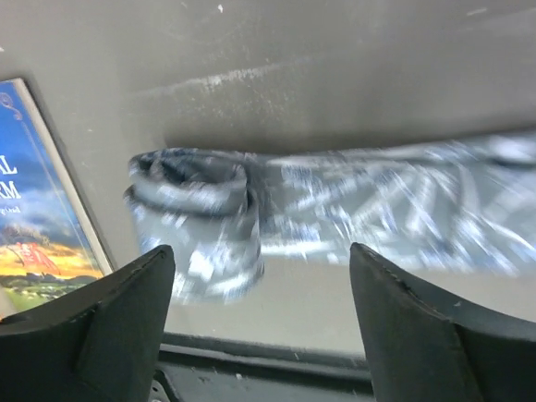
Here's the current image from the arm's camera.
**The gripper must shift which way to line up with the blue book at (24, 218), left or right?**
Left, I think.

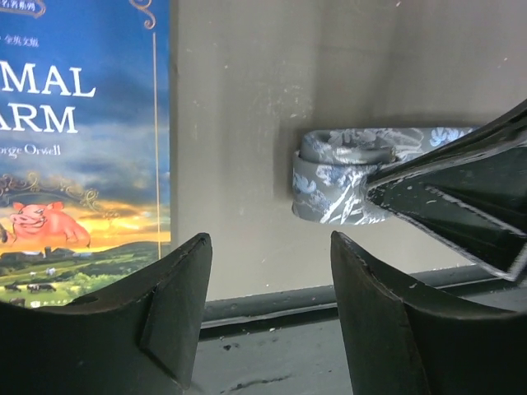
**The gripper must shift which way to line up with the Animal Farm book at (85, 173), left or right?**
Left, I think.

